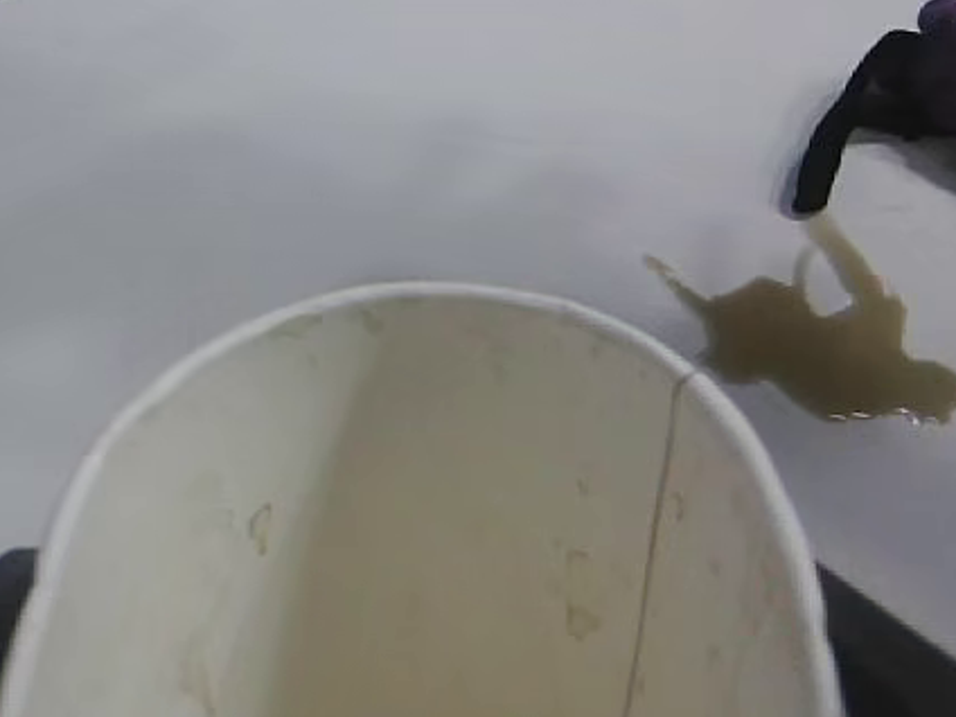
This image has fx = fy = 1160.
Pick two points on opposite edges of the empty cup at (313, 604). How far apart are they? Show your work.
Physical size ≈ 7.2 cm
Edges: (28, 604), (821, 604)
Size in the image = 821 − 28 = 793 px
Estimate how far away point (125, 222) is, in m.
0.330
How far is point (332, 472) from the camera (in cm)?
15.2
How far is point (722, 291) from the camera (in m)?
0.318
